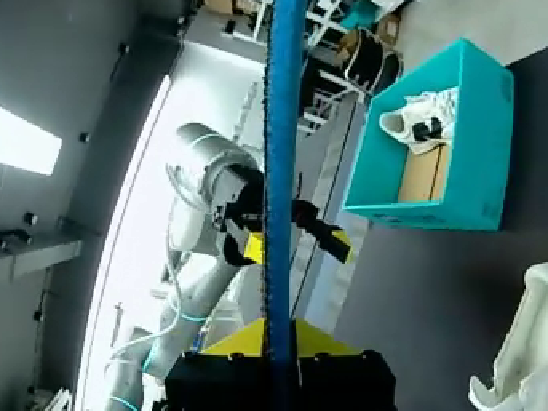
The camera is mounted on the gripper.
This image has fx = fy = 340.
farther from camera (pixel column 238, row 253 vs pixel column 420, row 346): Pixel column 420, row 346
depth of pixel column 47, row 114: 3.14 metres
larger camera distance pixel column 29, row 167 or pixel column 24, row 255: Pixel column 24, row 255
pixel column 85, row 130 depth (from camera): 4.32 metres
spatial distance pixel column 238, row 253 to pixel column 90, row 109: 4.86 metres
